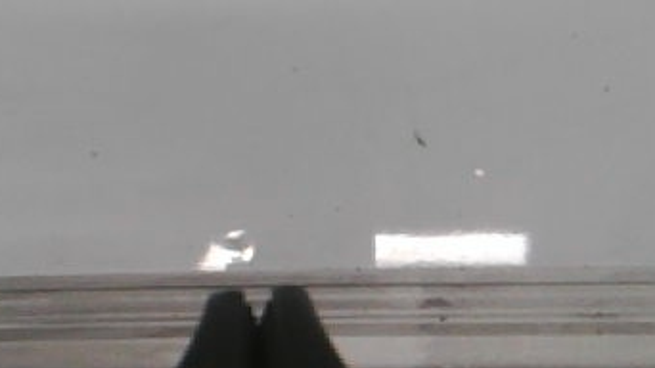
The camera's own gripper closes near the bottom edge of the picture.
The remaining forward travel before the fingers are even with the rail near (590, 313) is 4.4 centimetres.
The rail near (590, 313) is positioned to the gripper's right.
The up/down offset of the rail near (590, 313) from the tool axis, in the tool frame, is 2.3 centimetres down.
